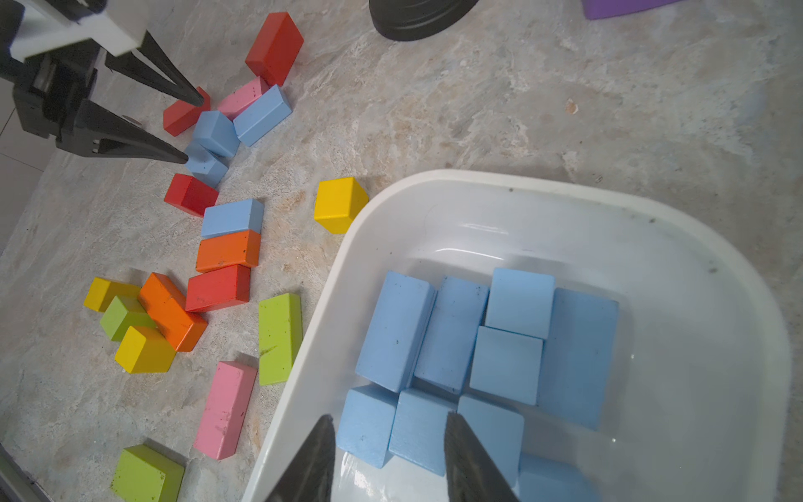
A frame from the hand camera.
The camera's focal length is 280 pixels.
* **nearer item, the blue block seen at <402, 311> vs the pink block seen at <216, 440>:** The blue block.
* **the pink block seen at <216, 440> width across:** 0.03 m.
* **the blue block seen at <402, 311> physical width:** 0.03 m.
